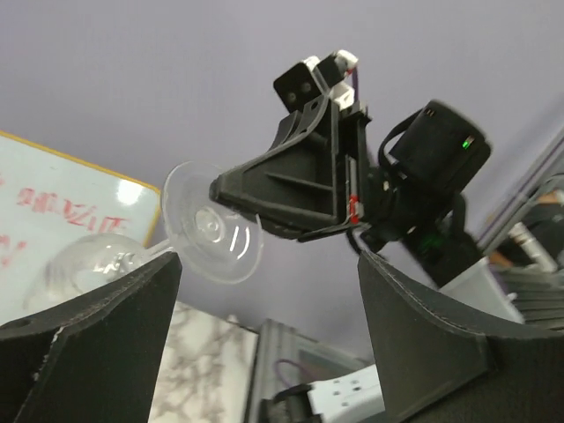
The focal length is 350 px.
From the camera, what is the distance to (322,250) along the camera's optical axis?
72.6 cm

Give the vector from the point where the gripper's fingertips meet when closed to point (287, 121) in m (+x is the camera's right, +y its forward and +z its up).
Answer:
(0.009, 0.123, 0.094)

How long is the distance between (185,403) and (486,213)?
25.41 inches

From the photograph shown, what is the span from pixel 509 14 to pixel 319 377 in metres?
0.74

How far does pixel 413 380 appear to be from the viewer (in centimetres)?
8.6

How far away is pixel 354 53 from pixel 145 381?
0.57 metres

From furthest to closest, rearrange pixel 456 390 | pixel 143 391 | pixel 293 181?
pixel 293 181, pixel 143 391, pixel 456 390

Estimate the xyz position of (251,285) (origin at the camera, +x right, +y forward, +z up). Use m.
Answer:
(-0.075, 0.777, -0.156)

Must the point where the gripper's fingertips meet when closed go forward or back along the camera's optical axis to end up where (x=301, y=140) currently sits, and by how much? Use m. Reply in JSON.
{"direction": "forward", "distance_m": 0.080}

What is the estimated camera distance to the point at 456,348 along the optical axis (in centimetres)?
6.5

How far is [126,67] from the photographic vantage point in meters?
0.59

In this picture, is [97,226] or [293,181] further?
[97,226]

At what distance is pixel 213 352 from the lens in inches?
26.46

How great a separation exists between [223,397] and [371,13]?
2.228ft

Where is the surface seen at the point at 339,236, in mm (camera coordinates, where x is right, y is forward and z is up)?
(112, 709, -43)

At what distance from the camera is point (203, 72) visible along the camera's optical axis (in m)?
0.58

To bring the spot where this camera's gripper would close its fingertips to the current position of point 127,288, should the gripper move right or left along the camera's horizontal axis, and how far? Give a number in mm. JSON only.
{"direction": "left", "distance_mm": 39}

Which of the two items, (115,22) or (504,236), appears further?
(504,236)

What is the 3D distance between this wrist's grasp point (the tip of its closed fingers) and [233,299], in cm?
68.0

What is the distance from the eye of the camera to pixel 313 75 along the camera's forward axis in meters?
0.28

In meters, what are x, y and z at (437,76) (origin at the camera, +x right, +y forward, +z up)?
(0.253, 0.567, 0.231)

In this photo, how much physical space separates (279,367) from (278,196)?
59.3cm

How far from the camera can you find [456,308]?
0.279 feet

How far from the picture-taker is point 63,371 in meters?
0.07

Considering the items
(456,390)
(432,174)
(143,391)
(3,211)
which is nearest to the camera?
(456,390)

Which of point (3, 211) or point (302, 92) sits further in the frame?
point (3, 211)

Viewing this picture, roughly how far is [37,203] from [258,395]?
49.5 cm
